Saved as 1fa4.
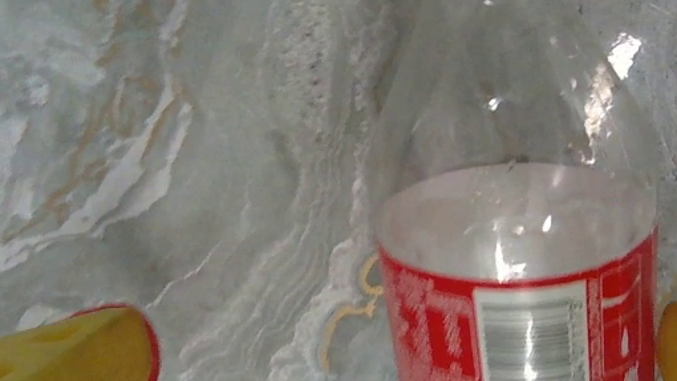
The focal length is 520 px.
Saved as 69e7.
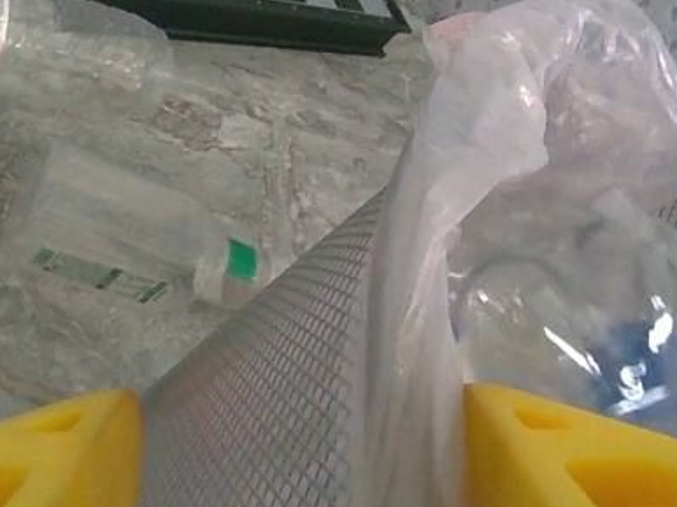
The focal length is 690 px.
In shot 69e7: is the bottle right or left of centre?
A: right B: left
B
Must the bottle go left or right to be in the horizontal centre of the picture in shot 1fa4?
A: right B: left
B
